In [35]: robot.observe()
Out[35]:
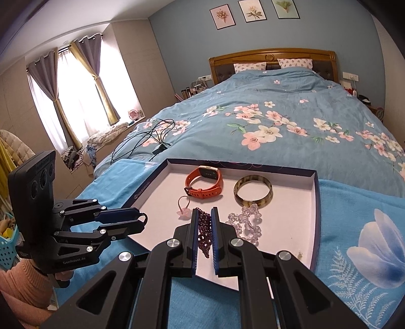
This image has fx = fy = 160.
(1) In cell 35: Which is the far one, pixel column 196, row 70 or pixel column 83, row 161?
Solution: Pixel column 196, row 70.
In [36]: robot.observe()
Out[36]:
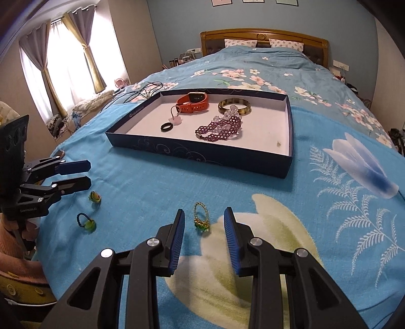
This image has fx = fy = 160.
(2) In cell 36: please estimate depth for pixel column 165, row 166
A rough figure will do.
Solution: About 0.2 metres.
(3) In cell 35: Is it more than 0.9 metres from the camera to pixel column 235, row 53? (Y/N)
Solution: Y.
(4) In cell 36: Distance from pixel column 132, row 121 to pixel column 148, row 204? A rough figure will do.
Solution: About 0.2 metres.
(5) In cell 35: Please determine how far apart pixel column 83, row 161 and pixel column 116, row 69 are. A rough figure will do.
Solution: About 1.6 metres.
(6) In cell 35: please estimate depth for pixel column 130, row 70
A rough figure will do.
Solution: About 1.8 metres.
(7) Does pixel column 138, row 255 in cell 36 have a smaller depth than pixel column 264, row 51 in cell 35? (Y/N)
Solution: Y.
